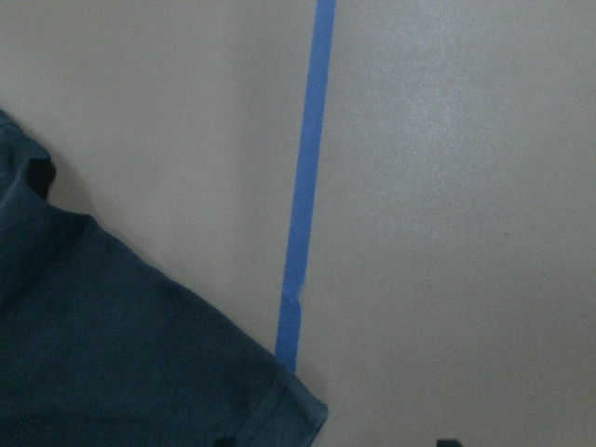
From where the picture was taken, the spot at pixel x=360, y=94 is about twenty-one centimetres away.
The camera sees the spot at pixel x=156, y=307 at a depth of twenty centimetres.
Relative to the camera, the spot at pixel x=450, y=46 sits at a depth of twenty-one centimetres.
